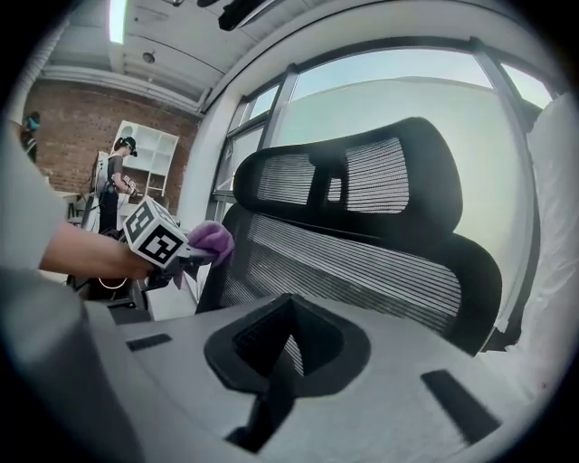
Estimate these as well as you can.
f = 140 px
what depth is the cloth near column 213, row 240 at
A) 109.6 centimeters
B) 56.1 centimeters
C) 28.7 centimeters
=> C
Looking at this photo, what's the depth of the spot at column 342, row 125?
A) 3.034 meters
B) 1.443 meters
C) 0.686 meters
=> C
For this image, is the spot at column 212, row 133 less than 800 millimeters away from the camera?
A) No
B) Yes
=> A
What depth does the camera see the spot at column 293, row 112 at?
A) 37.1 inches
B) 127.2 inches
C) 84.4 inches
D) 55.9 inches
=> A
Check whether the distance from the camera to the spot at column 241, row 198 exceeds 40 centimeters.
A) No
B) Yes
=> A
